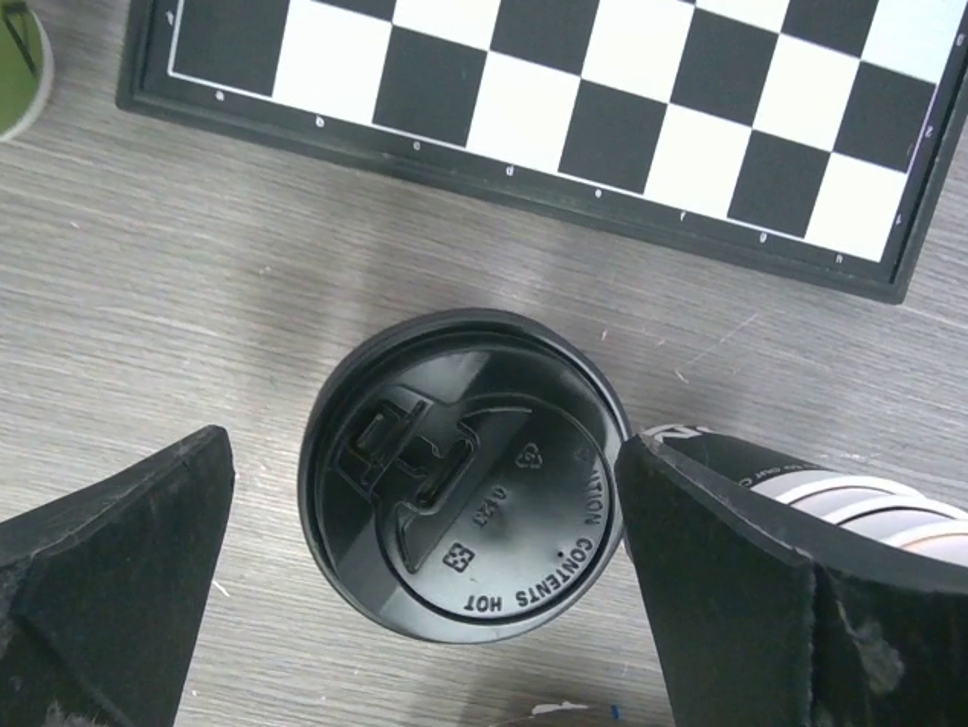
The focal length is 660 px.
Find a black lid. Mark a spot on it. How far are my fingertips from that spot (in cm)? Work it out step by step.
Where the fingertips would meet: at (422, 449), depth ≈ 14.9 cm
Black lid: at (469, 429), depth ≈ 15.9 cm
Ahead = object depth - fingertip depth = 15.9 - 14.9 = 1.0 cm
Right of the fingertips ≈ 1.1 cm
Down from the fingertips ≈ -0.3 cm
Total distance = √(ahead² + right² + down²) = √(1.0² + 1.1² + (-0.3)²) = 1.5 cm
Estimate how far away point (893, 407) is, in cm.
30.6
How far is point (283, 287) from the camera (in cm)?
26.4
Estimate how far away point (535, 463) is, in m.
0.163
